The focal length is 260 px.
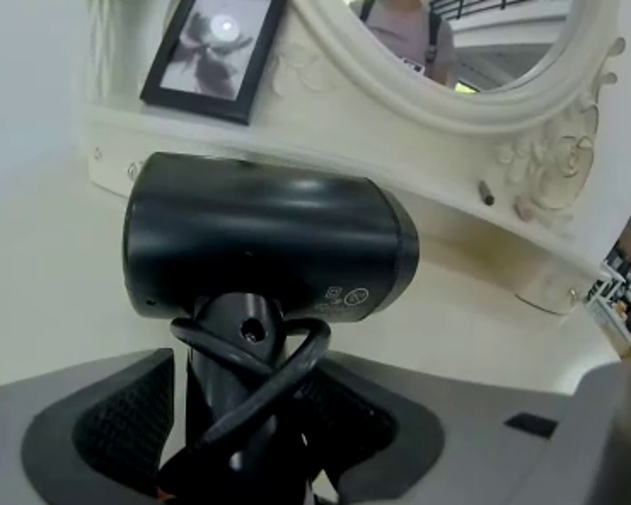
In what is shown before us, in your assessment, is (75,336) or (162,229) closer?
(162,229)

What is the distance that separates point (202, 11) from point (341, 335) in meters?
0.32

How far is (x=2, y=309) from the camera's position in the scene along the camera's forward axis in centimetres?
8.3

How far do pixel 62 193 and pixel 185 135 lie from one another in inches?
6.09

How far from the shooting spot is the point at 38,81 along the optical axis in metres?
0.20

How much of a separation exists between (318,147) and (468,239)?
29.1 centimetres

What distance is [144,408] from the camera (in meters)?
0.07

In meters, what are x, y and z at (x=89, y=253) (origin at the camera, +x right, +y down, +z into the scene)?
(-0.169, 0.005, 0.146)

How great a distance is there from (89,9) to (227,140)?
257 mm

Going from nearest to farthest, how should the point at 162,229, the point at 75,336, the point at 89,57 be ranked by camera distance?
the point at 162,229, the point at 75,336, the point at 89,57

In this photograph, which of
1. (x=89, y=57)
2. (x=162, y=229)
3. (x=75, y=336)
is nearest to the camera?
(x=162, y=229)

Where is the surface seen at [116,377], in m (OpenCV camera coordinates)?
(-0.060, 0.043, 0.062)

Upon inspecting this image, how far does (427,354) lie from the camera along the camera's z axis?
8.43 inches

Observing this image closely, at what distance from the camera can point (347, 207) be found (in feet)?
0.37

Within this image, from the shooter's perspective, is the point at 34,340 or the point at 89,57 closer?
the point at 34,340

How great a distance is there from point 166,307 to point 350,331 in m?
0.14

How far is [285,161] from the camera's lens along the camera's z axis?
211 mm

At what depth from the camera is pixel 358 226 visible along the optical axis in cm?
11.3

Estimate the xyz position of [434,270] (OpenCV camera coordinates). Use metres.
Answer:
(0.141, 0.022, 0.315)

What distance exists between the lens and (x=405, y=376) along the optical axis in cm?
8.5

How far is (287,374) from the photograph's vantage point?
9.1 cm

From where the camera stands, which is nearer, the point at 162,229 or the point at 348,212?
the point at 162,229

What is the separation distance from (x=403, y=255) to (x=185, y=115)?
20.5cm
